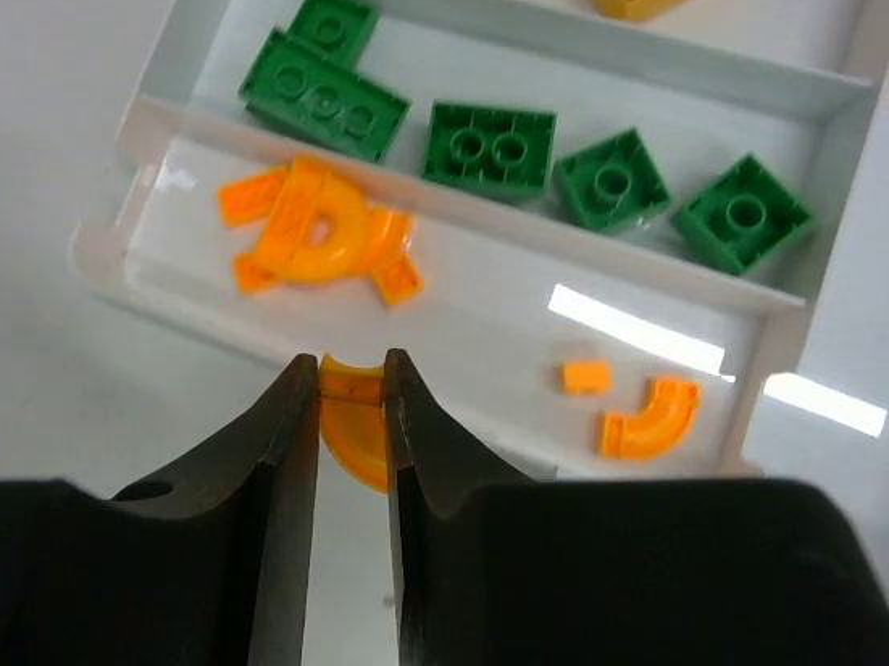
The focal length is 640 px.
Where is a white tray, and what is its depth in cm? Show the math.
Position in the image: (486, 339)
Endpoints: (123, 129), (817, 299)
Size in pixels = sqrt((817 - 123)^2 + (299 - 129)^2) = 715 px
Physical size: about 26.2 cm
Distance = focal length * physical size / size in pixels = 640 * 26.2 / 715 = 23.5 cm
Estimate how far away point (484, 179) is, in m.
0.25
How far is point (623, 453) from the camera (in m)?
0.23
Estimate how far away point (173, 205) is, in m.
0.28
